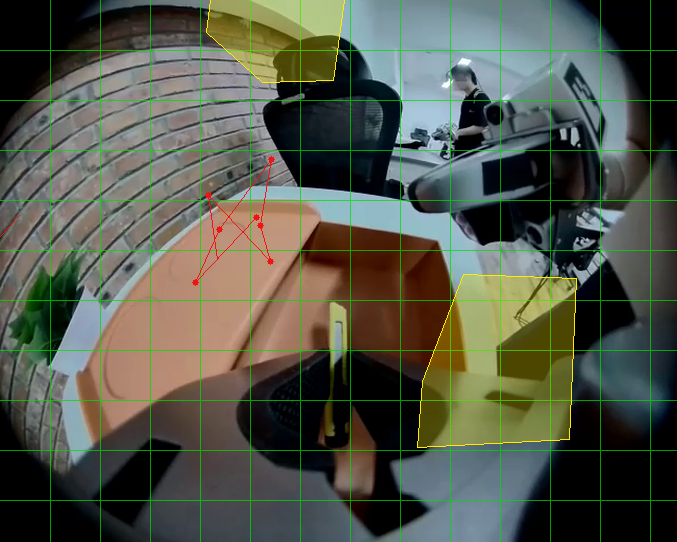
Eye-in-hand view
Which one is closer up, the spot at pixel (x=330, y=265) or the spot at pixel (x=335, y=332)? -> spot at pixel (x=335, y=332)
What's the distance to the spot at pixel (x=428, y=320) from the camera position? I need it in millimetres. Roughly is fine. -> 131
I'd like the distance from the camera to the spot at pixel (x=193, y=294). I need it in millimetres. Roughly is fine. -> 88
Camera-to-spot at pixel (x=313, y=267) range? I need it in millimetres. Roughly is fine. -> 191
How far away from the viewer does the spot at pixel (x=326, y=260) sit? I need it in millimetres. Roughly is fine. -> 195
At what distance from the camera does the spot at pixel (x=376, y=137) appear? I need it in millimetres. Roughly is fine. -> 337
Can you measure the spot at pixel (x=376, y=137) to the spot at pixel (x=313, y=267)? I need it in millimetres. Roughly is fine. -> 393
